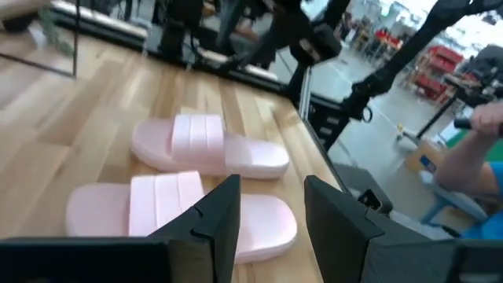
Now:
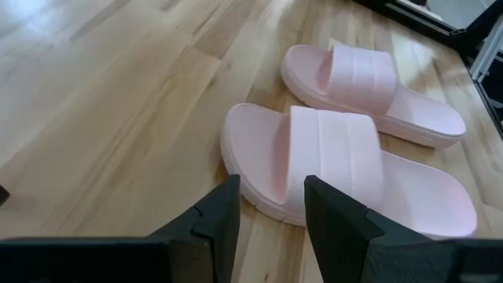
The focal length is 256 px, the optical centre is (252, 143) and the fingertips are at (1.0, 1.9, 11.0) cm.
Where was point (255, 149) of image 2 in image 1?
[101, 224]
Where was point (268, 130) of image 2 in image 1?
[116, 203]
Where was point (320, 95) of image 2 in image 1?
[167, 159]
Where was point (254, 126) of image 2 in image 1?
[100, 202]
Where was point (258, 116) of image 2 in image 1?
[104, 193]
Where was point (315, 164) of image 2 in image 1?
[153, 224]
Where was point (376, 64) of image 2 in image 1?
[208, 127]
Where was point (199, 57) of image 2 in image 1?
[43, 148]
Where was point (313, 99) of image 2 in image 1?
[163, 164]
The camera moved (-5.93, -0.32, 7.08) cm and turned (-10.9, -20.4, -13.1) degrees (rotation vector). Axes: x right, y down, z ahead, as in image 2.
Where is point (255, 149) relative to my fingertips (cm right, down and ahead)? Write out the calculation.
Same point in image 1: (101, 224)
Lens distortion: small
Without the rotation = (101, 224) rotated by (10.9, 20.4, 13.1) degrees = (202, 145)
Shift in x = 202 - 255 = -53 px
Pixels from centre = 202 - 252 = -50 px
Depth = (focal length * move right - pixels from centre * move ahead) / shift = (256 * (-5.93) - (-50) * 7.08) / (-53) = (-1518.08 - (-354)) / (-53) = -1164.08 / (-53) = 22.0 cm
Right of the camera = (x - centre x) * depth / focal length = (255 - 252) * 22.0 / 256 = 0.3 cm
Down from the camera = (y - centre y) * depth / focal length = (149 - 143) * 22.0 / 256 = 0.5 cm
Offset = (right, down, depth) - fingertips = (0.3, 0.5, 22.0) - (1.0, 1.9, 11.0) = (-0.7, -1.4, 11.0) cm
Between the fingers? no
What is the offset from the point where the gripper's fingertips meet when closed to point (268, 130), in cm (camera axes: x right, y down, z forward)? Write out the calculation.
Same point in image 1: (116, 203)
Lens distortion: small
Without the rotation = (116, 203) rotated by (10.9, 20.4, 13.1) degrees = (215, 131)
Shift in x = 215 - 268 = -53 px
Pixels from centre = 215 - 252 = -37 px
Depth = (focal length * move right - pixels from centre * move ahead) / shift = (256 * (-5.93) - (-37) * 7.08) / (-53) = (-1518.08 - (-261.96)) / (-53) = -1256.12 / (-53) = 23.7 cm
Right of the camera = (x - centre x) * depth / focal length = (268 - 252) * 23.7 / 256 = 1.5 cm
Down from the camera = (y - centre y) * depth / focal length = (130 - 143) * 23.7 / 256 = -1.2 cm
Offset = (right, down, depth) - fingertips = (1.5, -1.2, 23.7) - (1.0, 1.9, 11.0) = (0.5, -3.1, 12.7) cm
Between the fingers? no
